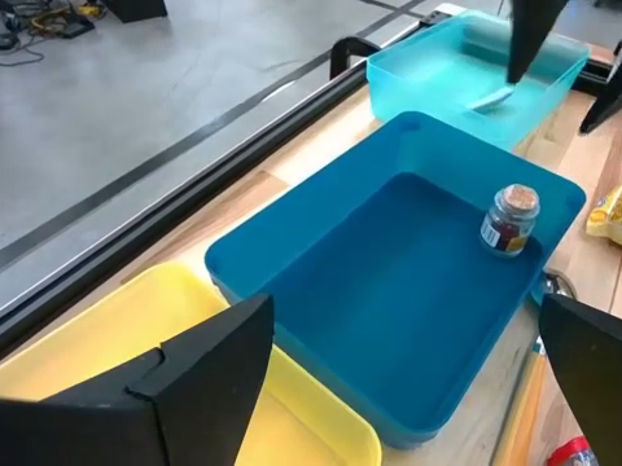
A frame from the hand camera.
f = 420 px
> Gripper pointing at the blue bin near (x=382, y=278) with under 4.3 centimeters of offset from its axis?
nope
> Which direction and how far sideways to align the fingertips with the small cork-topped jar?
right 10.3 centimeters
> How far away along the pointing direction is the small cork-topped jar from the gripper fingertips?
23.5 centimeters
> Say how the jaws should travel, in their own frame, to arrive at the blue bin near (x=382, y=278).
left 0.3 centimeters, down 9.9 centimeters, forward 22.6 centimeters
